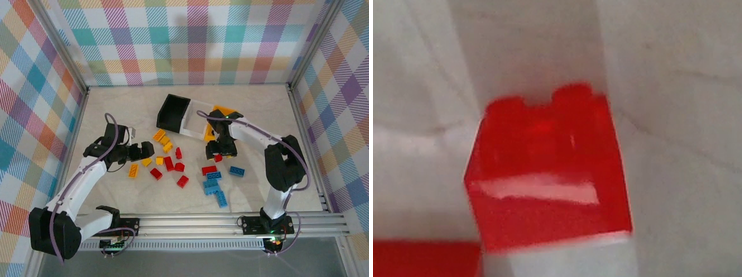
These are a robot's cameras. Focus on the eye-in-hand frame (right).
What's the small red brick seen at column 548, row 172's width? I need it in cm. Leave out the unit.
3.1
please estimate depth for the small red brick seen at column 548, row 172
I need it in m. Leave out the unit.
0.096
